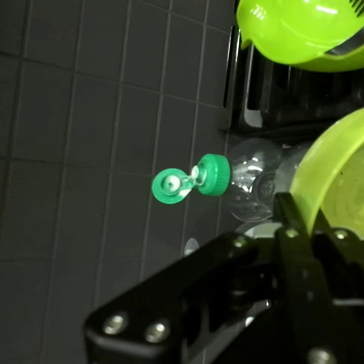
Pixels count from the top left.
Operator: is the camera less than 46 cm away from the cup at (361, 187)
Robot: yes
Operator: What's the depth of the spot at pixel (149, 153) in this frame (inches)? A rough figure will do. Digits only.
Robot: 18
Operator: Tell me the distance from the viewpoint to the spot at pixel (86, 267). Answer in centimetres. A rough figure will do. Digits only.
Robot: 43
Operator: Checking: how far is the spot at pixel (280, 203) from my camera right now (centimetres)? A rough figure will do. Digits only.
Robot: 15
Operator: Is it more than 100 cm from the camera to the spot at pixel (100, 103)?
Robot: no
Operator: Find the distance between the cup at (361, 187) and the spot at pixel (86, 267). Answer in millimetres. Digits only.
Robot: 331
